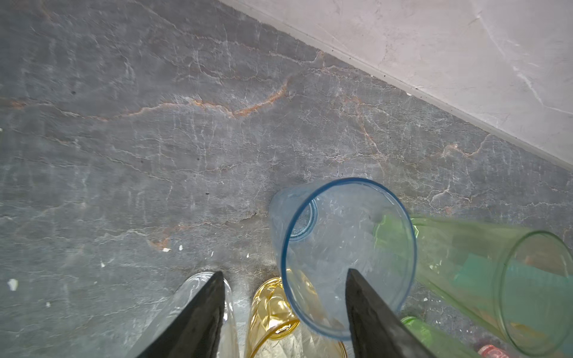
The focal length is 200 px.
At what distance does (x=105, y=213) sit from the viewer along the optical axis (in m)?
0.204

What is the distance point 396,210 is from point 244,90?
200 millimetres

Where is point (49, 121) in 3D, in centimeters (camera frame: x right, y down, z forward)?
(-23.2, -4.4, 19.6)

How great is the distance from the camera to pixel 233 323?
0.227m

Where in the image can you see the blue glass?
(346,248)

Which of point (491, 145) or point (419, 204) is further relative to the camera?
point (491, 145)

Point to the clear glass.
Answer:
[196,286]

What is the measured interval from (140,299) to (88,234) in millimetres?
80

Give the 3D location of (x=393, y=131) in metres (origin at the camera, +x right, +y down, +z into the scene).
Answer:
(0.151, -0.051, 0.284)

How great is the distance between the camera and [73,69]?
202mm

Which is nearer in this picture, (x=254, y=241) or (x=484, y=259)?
(x=484, y=259)

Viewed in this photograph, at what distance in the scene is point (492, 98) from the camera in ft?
0.960

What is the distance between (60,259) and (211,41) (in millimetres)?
260

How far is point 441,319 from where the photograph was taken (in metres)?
0.294

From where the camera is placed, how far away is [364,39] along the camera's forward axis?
0.846ft

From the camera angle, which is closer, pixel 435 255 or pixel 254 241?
pixel 435 255

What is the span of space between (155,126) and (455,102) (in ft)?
1.360

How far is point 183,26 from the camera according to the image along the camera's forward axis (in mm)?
226

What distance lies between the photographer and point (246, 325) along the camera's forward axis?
230mm
